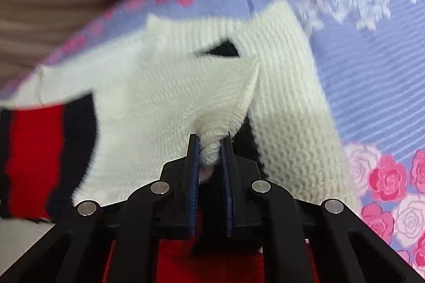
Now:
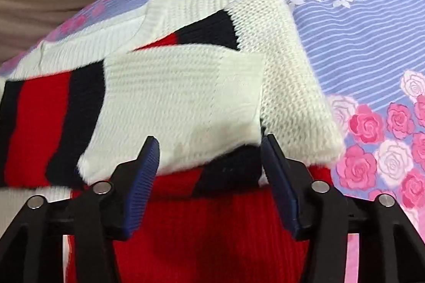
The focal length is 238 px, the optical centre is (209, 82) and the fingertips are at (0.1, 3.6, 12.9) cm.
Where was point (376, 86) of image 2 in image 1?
[403, 131]
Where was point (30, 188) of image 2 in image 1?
[33, 220]
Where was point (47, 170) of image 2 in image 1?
[48, 205]
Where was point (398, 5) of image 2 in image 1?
out of view
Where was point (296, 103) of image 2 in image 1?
[308, 155]
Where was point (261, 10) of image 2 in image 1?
[272, 39]
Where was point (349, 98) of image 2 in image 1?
[371, 148]
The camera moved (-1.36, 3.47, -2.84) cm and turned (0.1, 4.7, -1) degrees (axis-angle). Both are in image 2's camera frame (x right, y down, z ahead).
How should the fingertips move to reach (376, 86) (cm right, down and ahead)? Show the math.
Same point in image 1: (403, 131)
Lens distortion: too large to triangulate
Depth by eye ≈ 16.9 cm
Right of the camera ≈ 14.4 cm
Down from the camera ≈ 0.3 cm
Offset = (right, down, depth) − fingertips = (14.4, 0.3, 16.9) − (0.1, 3.6, 12.9) = (14.3, -3.3, 4.0) cm
Would the fingertips close on that exact spot? no
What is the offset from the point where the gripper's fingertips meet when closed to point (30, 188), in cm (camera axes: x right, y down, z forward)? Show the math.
Same point in image 1: (33, 220)
Lens distortion: too large to triangulate
Depth by eye ≈ 18.8 cm
Right of the camera ≈ -20.0 cm
Down from the camera ≈ 11.7 cm
Offset = (right, down, depth) − fingertips = (-20.0, 11.7, 18.8) − (0.1, 3.6, 12.9) = (-20.1, 8.1, 5.9) cm
Would the fingertips close on that exact spot? no
